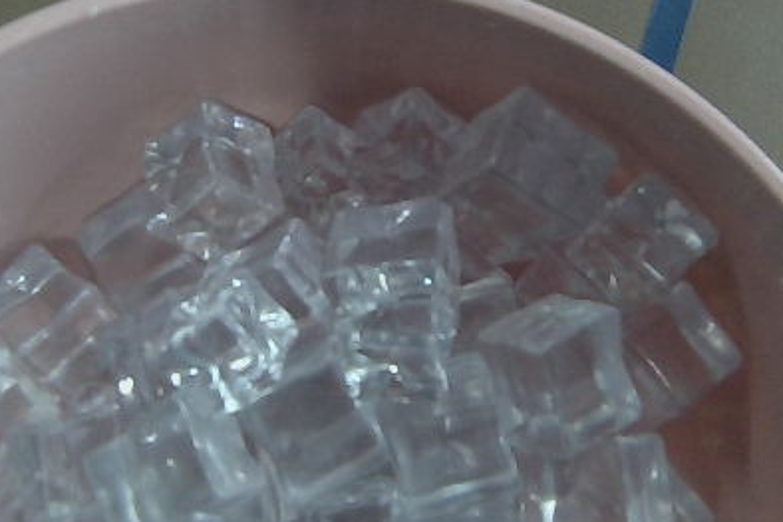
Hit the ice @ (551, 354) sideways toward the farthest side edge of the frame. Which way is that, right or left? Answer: left
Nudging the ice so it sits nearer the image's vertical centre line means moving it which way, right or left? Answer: left
